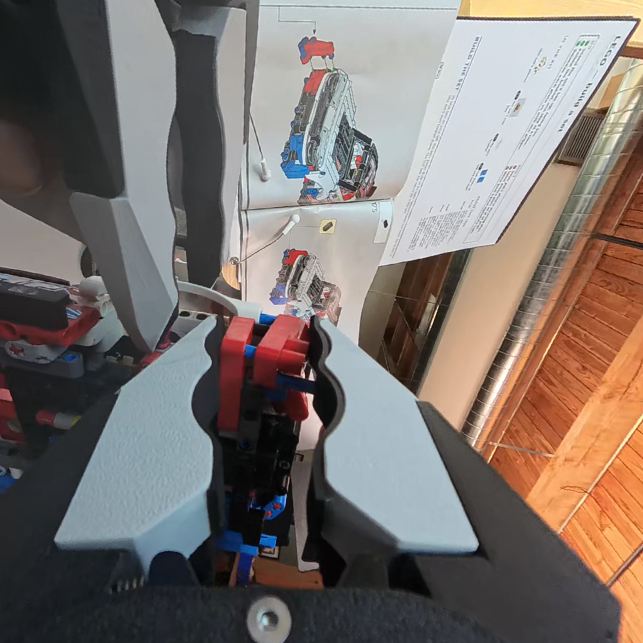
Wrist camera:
Pixel (389, 44) closer than pixel (38, 488)?
1. Yes
2. No
2

Would you say the printed sheet at (504, 132) is behind the open instruction booklet at (328, 123), depth-wise, from the camera's view?
1. No
2. Yes
2

Tell which is farther away: the red block assembly at (259, 357) or pixel (611, 126).
1. pixel (611, 126)
2. the red block assembly at (259, 357)
1

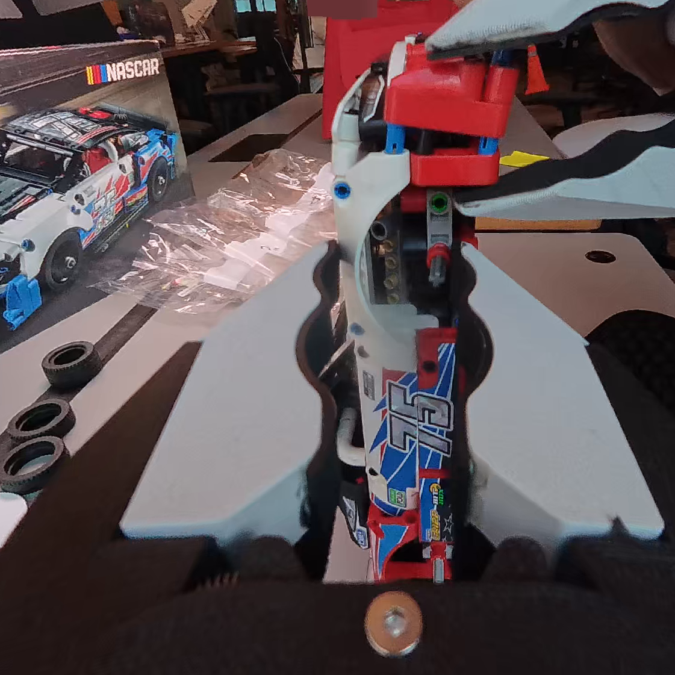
The set box at (7, 201) closer than pixel (446, 424)?
1. No
2. Yes
1

Would you say the lego car at (401, 401) is behind pixel (544, 95), depth-wise, from the camera's view?
1. No
2. Yes
1

Tell which is farther away: pixel (564, 172) or pixel (68, 381).
1. pixel (68, 381)
2. pixel (564, 172)
1

